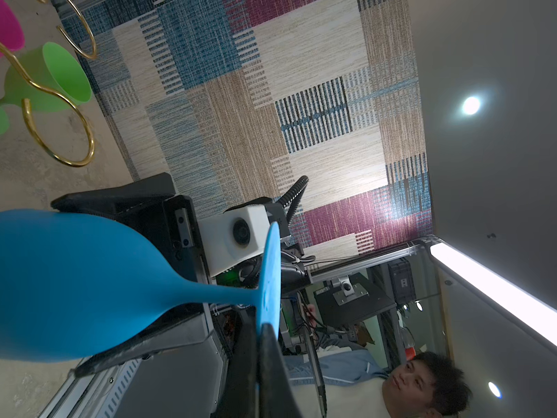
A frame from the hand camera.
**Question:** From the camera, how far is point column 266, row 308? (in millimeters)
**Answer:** 102 mm

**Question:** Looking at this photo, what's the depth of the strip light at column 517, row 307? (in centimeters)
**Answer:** 59.0 cm

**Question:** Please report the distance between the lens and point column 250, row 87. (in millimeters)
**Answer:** 713 mm

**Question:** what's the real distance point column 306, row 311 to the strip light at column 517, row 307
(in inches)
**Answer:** 24.7 in

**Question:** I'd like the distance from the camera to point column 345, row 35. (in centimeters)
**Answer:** 69.0 cm

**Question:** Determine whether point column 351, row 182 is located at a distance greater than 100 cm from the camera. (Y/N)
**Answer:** N

